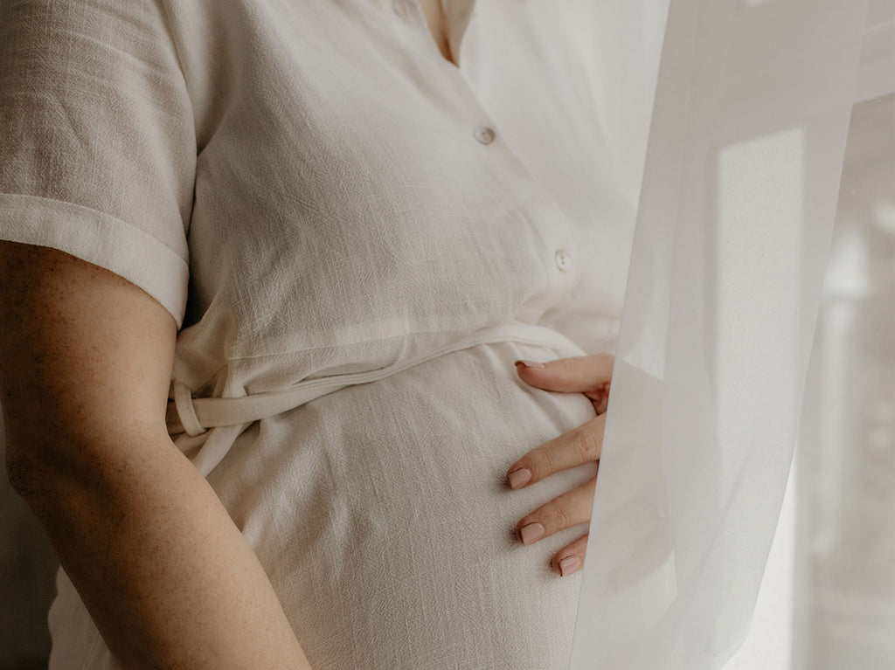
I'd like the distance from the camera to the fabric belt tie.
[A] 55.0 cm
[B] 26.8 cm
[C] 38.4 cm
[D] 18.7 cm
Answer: A
